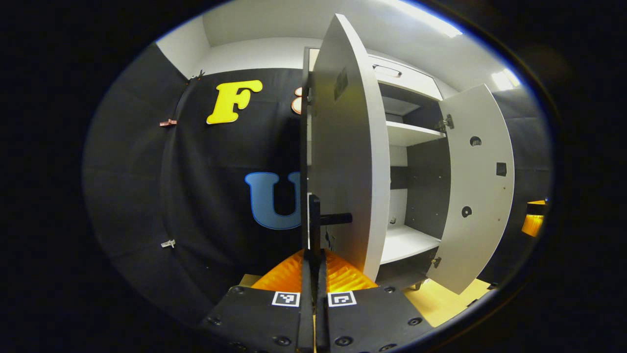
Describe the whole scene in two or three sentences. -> A fisheye view shows a light-coloured cabinet with its doors open and its shelves apparently empty. To the left, a dark fabric backdrop carries large letters, including a yellow F and a blue U. The gripper, with square black-and-white markers on it, is at the bottom in front of the cabinet.
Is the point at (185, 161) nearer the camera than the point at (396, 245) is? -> no
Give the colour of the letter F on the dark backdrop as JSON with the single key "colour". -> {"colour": "yellow"}
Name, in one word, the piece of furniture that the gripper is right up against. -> Cabinet
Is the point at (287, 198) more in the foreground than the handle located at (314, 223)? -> no
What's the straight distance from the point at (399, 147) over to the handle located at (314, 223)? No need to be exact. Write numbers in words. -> seventy-four centimetres
